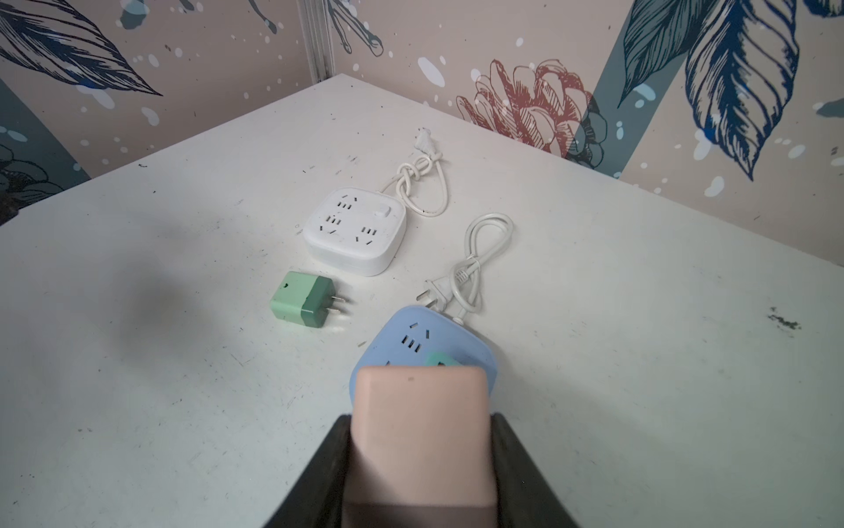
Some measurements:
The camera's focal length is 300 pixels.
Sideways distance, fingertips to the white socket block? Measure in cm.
left 6.6
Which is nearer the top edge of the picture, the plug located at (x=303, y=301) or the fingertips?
the plug located at (x=303, y=301)
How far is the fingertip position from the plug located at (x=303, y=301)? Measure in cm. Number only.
19.8
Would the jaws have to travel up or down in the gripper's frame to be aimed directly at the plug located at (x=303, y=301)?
down
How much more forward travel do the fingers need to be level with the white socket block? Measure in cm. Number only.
23.9
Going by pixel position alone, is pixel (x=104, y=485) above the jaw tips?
no
